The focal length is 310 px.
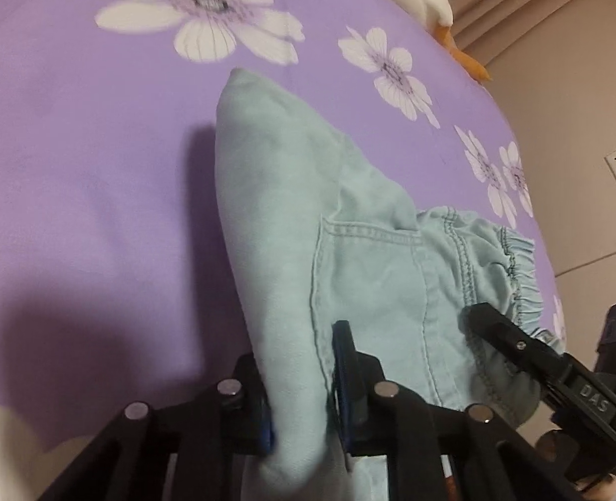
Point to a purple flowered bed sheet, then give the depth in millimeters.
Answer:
(64, 150), 112 millimeters

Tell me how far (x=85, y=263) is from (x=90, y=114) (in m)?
0.088

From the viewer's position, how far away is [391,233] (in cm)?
16.1

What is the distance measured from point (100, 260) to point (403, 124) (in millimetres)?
375

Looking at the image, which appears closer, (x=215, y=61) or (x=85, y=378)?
(x=85, y=378)

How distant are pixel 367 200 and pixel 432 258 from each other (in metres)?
0.055

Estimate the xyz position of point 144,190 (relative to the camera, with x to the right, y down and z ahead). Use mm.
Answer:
(-79, -29, 132)

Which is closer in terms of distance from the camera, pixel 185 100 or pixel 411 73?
pixel 185 100

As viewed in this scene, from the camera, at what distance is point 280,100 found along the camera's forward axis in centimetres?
14.2

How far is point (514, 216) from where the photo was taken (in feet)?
1.790

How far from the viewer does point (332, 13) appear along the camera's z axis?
15.76 inches

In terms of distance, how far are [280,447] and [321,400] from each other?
20mm

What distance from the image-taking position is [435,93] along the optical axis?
0.551 m

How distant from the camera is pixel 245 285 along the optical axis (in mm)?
105

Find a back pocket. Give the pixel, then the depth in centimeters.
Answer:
(365, 286), 14.3 centimeters

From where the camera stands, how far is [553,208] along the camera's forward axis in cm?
99.2

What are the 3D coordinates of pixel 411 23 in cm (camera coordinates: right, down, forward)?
(23.0, -51.6, 53.0)

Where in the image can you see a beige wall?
(591, 100)

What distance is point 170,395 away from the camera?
10.5cm

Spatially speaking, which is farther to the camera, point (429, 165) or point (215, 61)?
point (429, 165)
